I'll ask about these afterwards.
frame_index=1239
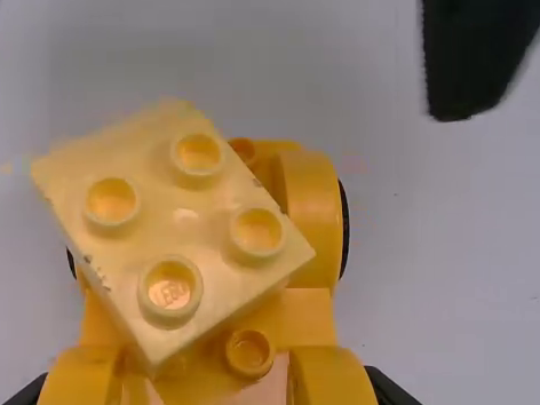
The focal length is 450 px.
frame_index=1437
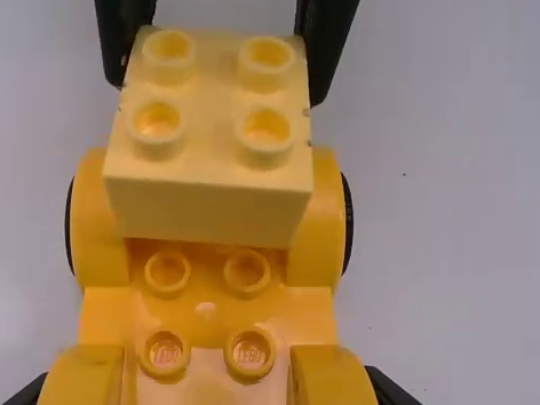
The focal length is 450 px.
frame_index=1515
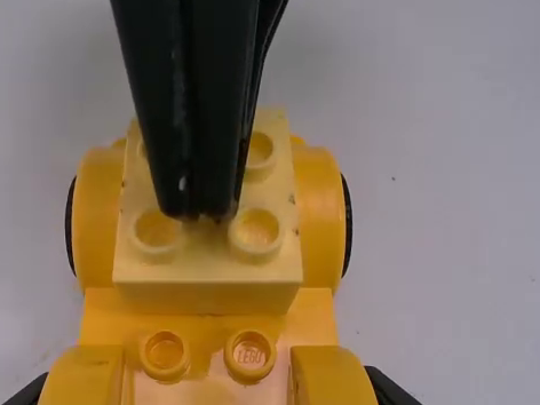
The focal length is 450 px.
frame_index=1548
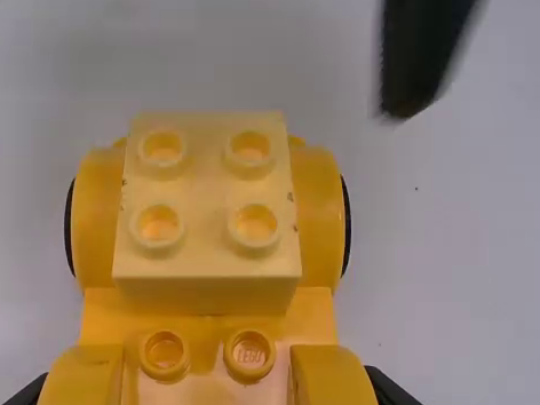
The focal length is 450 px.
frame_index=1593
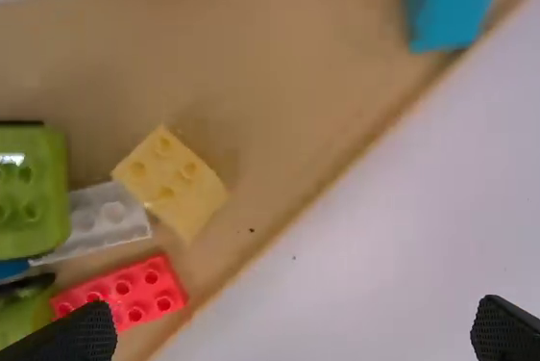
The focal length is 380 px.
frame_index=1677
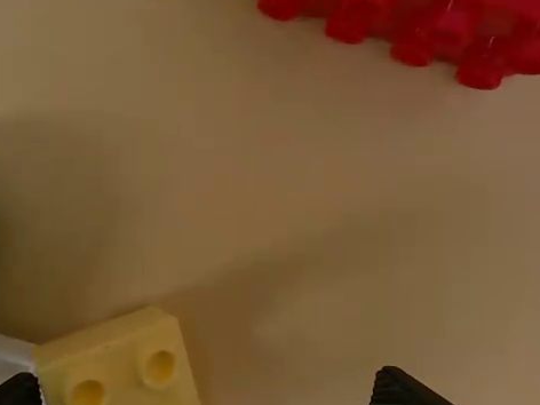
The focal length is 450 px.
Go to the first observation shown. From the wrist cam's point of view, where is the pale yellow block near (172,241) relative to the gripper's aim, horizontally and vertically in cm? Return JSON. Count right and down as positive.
{"right_cm": -0.6, "down_cm": -4.0}
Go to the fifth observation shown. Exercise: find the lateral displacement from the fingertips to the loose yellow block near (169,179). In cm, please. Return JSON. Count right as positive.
{"right_cm": -5.9}
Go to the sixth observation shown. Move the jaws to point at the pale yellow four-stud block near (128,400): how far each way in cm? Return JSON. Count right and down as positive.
{"right_cm": -1.8, "down_cm": 0.5}
